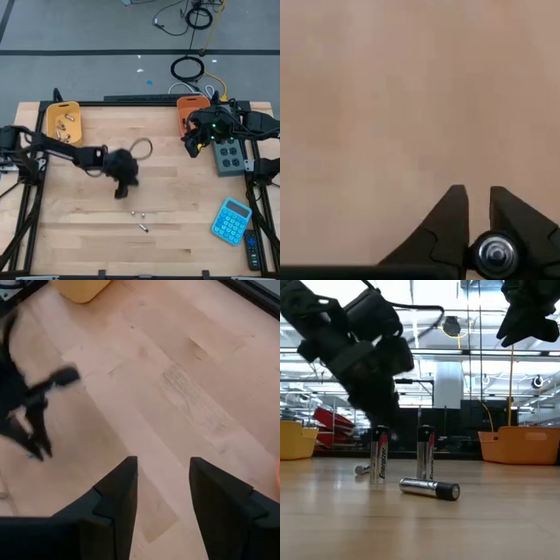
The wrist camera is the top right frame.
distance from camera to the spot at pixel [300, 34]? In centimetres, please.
It's roughly 17.0 centimetres from the lens.

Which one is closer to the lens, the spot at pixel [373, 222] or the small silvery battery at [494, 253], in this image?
The closer one is the small silvery battery at [494, 253].

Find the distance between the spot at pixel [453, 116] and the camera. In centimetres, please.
Close to 16.3 centimetres.

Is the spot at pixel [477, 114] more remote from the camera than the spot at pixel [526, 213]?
yes

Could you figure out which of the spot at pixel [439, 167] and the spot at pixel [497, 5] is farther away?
The spot at pixel [497, 5] sits farther back.

